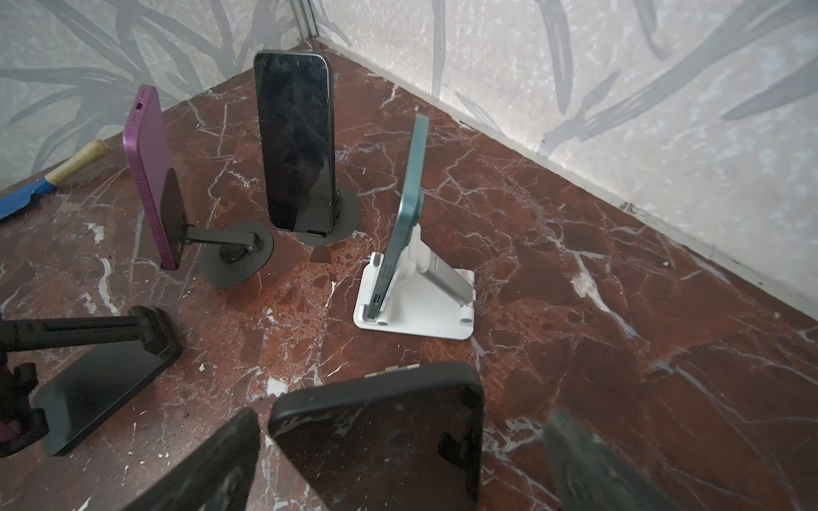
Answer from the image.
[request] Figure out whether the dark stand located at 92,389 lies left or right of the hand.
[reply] I'm going with left.
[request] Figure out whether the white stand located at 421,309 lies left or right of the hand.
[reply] I'm going with right.
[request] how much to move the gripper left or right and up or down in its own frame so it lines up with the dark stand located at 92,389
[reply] In the gripper frame, pointing the fingers straight at the dark stand located at 92,389 calls for a shift of 28.2cm left and 12.9cm down.
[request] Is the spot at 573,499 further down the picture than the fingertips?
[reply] Yes.
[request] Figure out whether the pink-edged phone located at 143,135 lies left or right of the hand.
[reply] I'm going with left.
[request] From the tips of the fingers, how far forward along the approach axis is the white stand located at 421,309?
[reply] Still 15.4cm.
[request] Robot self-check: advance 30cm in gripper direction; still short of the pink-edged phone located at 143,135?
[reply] no
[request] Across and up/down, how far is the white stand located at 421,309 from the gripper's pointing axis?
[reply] It's 1.8cm right and 7.0cm down in the gripper's frame.
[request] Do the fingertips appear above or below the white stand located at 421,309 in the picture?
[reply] The fingertips appear below the white stand located at 421,309 in the picture.
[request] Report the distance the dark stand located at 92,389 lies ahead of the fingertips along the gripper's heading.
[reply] 11.9cm ahead.
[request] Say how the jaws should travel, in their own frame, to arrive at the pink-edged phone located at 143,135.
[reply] It's 18.0cm left, 6.9cm up and 15.0cm forward.
